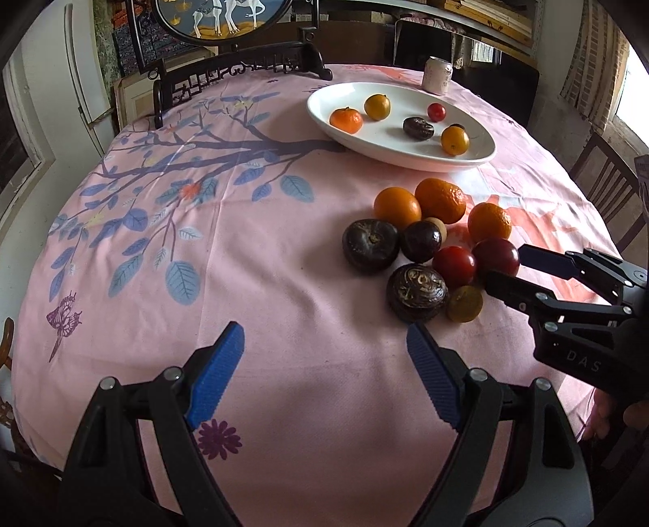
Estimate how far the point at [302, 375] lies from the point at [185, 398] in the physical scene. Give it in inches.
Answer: Approx. 3.1 in
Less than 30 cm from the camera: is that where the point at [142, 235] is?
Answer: Yes
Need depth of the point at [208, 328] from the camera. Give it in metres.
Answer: Approx. 0.144 m
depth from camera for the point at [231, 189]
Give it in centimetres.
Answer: Approx. 22.1 cm
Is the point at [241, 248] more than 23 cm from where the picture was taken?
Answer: No
